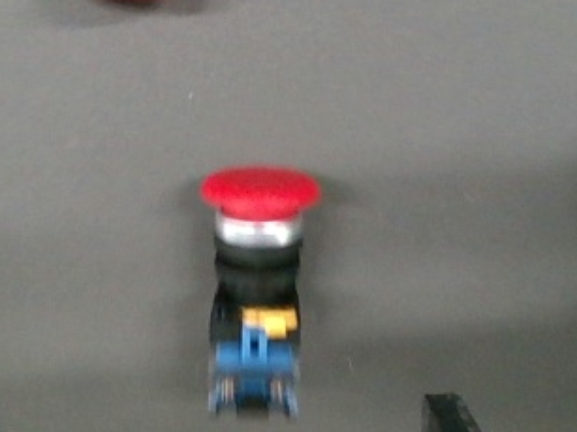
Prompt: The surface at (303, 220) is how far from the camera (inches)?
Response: 10.2 in

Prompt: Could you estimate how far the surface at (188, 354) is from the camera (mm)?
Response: 273 mm

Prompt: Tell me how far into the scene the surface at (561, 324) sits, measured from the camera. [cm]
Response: 27.2 cm

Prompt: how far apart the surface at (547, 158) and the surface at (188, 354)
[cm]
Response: 14.6 cm

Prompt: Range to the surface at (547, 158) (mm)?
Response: 254 mm

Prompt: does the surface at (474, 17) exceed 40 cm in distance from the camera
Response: No

